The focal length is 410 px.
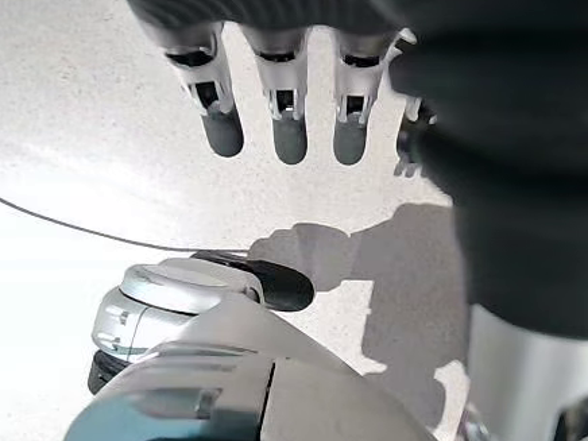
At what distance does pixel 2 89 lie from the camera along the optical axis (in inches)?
24.08

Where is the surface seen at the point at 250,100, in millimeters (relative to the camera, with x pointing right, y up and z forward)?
(-67, 181, 669)

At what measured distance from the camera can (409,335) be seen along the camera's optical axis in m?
0.677

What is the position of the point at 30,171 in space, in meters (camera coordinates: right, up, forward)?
(-0.367, 0.064, 0.610)

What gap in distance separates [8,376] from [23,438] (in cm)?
9.5

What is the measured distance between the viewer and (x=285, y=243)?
0.664m

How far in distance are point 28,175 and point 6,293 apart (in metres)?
0.168

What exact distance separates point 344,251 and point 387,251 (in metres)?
0.073

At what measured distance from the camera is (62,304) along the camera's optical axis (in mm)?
602

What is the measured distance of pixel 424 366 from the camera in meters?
0.676

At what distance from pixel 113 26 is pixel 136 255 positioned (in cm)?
32.0

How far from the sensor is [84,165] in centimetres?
61.9

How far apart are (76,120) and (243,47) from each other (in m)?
0.263

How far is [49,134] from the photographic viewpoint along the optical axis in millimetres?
615

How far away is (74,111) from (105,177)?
0.316 feet

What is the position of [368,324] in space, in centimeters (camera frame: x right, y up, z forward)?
(12.6, -17.6, 67.6)

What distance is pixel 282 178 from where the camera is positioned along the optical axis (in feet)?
2.191

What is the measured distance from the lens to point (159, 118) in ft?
2.087
